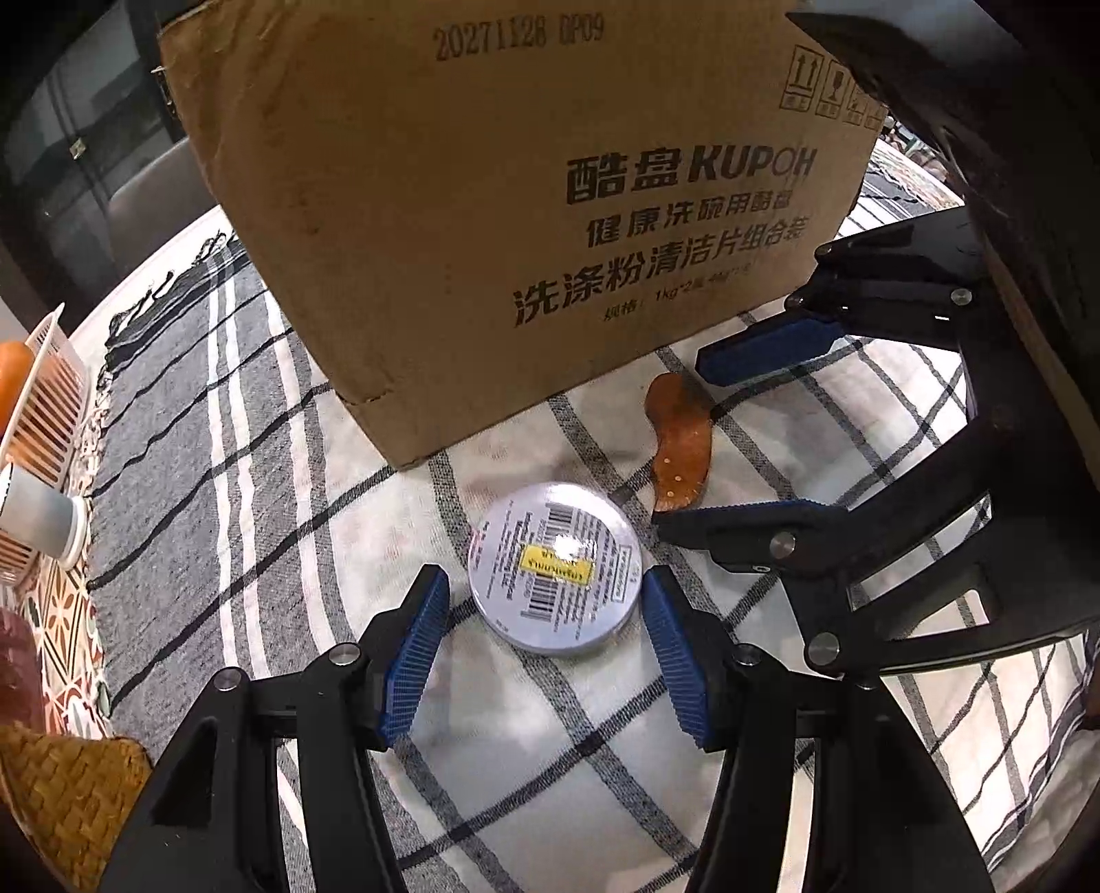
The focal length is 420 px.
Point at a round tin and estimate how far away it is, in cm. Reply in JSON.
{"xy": [555, 556], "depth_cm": 11.4}
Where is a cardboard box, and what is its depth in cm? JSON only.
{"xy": [482, 202], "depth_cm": 7.4}
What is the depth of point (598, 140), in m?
0.07
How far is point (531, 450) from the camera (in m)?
0.15
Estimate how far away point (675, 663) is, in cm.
8.3
